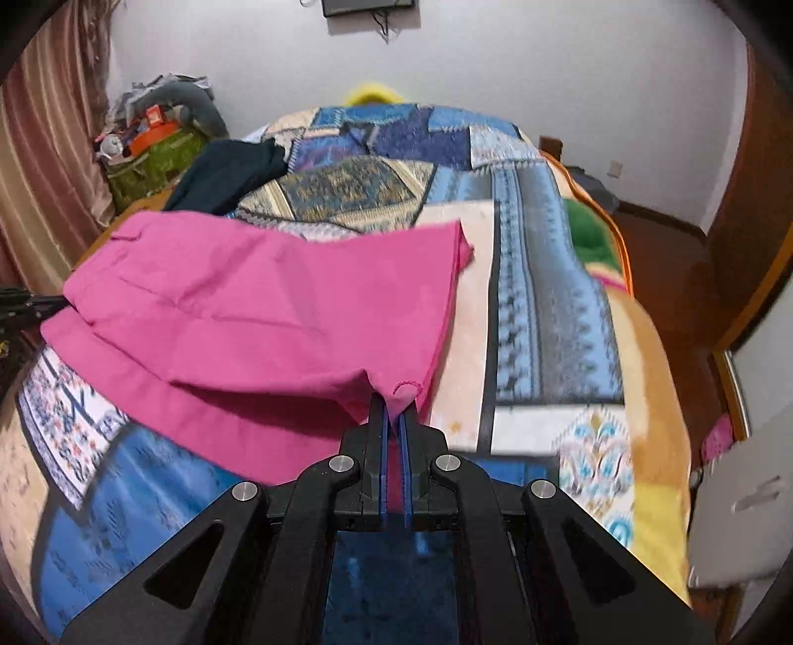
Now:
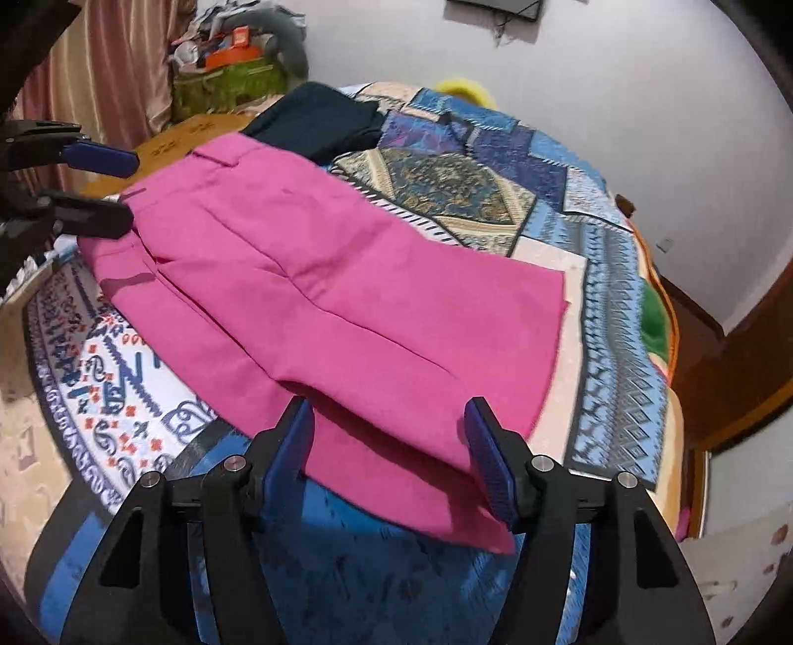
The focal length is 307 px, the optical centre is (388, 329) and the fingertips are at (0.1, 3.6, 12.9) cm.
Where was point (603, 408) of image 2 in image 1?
[523, 334]
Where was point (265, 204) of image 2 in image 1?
[161, 257]
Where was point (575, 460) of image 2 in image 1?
[499, 397]
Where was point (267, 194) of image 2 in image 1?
[162, 250]
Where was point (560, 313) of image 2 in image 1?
[455, 260]
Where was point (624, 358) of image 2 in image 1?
[550, 278]
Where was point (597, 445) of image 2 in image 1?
[524, 374]
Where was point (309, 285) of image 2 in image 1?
[191, 306]
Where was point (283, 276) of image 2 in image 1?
[171, 305]
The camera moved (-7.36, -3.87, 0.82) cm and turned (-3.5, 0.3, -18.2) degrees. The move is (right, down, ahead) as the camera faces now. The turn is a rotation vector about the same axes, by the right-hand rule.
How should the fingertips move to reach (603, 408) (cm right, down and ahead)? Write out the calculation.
In image 1: (523, 334)
Lens distortion: too large to triangulate
Depth by eye ≈ 17.6 cm
Right of the camera ≈ 15.6 cm
Down from the camera ≈ 5.8 cm
Offset = (right, down, depth) − fingertips = (15.6, 5.8, 17.6) − (0.1, 3.6, 12.9) = (15.5, 2.2, 4.7) cm
Would the fingertips close on that exact spot? no
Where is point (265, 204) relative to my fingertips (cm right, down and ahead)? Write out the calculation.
In image 1: (161, 257)
Lens distortion: too large to triangulate
Depth by eye ≈ 16.9 cm
Right of the camera ≈ -7.6 cm
Down from the camera ≈ -7.8 cm
Offset = (right, down, depth) − fingertips = (-7.6, -7.8, 16.9) − (0.1, 3.6, 12.9) = (-7.7, -11.4, 4.0) cm
Would the fingertips close on that exact spot? no
